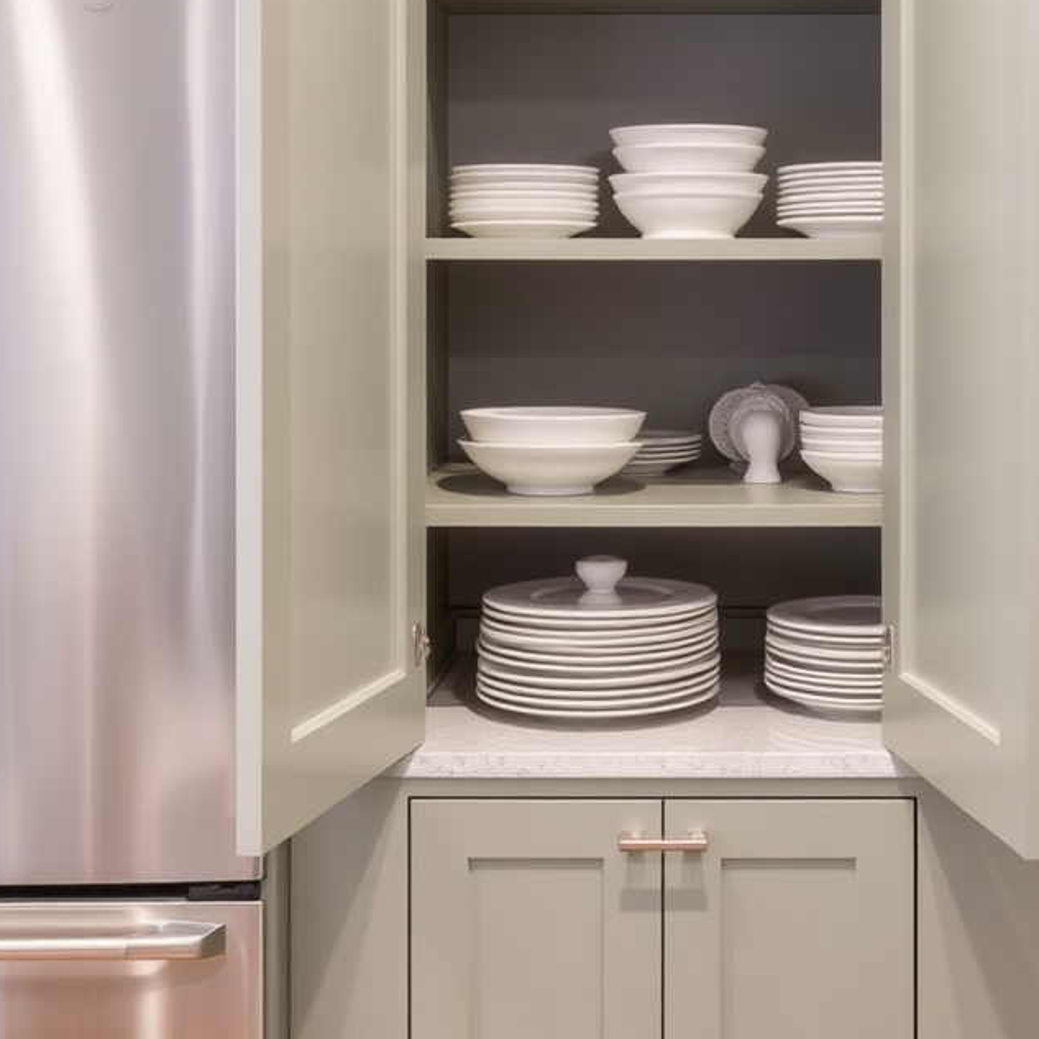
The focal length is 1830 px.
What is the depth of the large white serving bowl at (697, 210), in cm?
231.6
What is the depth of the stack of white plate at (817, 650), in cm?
229.1
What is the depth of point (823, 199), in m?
2.32
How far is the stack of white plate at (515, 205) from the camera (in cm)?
232.2
